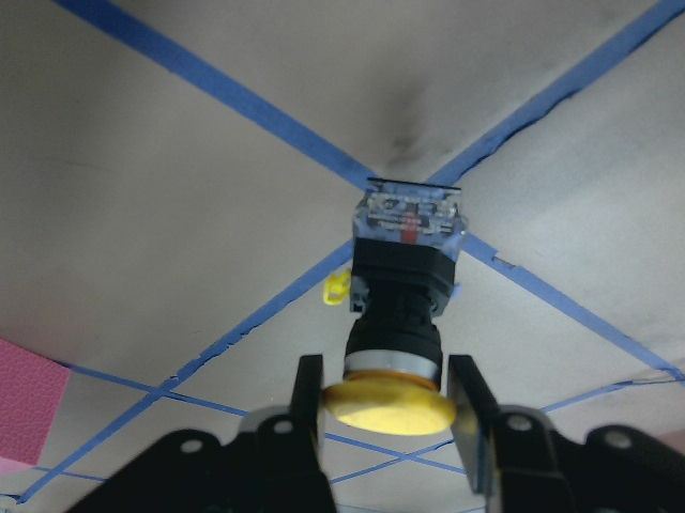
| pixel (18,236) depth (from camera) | 0.22 meters. |
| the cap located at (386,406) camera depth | 0.13 meters. |
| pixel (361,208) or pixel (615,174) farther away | Pixel (615,174). |
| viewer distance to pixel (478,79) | 0.16 meters. |
